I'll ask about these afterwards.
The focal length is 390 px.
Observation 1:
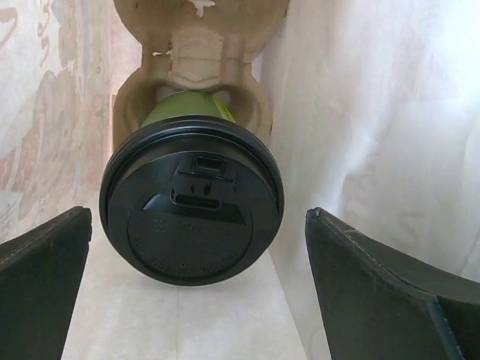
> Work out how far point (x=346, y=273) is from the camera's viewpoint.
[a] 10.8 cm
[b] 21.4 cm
a
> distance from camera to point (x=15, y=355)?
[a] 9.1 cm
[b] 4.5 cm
a
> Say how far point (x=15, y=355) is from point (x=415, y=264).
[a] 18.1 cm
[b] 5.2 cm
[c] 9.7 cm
c
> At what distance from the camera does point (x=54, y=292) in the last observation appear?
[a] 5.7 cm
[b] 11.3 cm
b
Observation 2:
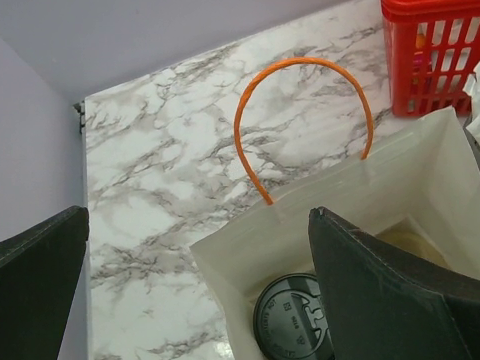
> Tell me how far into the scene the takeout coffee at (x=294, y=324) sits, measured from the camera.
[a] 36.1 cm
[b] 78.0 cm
a
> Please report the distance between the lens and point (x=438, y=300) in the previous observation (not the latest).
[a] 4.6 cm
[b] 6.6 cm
b
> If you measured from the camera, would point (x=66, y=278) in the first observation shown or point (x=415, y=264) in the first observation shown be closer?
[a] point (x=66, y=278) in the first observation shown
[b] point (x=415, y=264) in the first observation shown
b
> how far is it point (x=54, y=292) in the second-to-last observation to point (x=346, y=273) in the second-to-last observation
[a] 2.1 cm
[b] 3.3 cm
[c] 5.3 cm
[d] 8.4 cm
d
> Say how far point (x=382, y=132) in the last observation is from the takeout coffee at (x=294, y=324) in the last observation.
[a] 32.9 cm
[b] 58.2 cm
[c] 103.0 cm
a
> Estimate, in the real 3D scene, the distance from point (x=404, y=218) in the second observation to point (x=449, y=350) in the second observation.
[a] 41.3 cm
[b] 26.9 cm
a
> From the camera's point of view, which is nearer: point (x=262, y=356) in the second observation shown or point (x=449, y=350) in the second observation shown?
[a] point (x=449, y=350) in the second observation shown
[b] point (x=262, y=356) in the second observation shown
a
